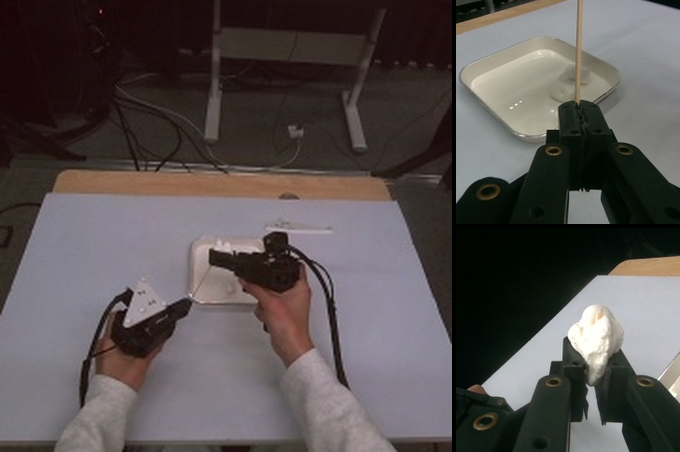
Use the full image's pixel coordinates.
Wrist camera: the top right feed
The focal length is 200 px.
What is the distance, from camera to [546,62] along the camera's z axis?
284 millimetres

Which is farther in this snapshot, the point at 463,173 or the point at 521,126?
the point at 521,126

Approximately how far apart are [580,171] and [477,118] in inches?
6.45

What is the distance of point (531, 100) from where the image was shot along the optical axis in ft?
0.750

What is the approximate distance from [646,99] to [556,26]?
22.2cm

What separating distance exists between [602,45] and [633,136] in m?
0.183

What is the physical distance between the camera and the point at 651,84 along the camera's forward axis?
263 millimetres

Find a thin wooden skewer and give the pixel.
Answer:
(578, 51)

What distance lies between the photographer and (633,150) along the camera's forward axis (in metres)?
0.074

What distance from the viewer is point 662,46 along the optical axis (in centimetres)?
33.5

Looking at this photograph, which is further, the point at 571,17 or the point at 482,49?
the point at 571,17

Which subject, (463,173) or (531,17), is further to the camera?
(531,17)

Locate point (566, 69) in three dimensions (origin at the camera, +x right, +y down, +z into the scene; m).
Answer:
(-0.002, -0.057, 0.274)

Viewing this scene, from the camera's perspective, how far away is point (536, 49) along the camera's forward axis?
0.301 meters

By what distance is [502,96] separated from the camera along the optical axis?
231 millimetres

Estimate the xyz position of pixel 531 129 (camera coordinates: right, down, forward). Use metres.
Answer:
(-0.036, 0.017, 0.200)

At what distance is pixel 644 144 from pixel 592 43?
20.0 cm

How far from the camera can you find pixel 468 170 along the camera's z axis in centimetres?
16.7
